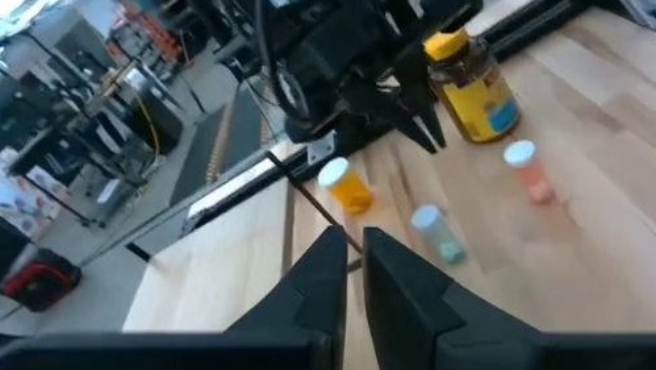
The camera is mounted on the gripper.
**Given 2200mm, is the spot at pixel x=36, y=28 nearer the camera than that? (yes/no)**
No

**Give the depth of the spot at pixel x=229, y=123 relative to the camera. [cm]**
Approximately 370.6cm

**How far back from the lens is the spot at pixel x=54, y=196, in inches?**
Approximately 157.7in

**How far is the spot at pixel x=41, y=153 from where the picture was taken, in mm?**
Approximately 3543mm

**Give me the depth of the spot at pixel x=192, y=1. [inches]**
Approximately 39.3in

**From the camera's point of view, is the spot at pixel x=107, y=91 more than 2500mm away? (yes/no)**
Yes

